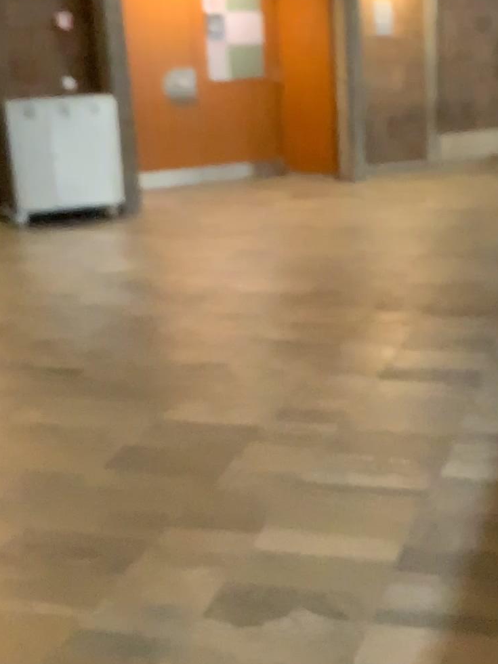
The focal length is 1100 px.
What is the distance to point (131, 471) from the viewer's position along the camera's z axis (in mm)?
3932

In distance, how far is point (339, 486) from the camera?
3.69 meters

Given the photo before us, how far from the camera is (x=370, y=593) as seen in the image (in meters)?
2.98

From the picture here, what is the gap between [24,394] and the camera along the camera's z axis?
4.78 m

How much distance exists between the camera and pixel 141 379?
4913mm

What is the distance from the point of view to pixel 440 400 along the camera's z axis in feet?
14.5

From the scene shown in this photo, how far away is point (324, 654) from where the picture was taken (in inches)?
107

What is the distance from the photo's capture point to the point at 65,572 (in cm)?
323

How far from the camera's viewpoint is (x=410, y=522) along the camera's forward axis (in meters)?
3.38
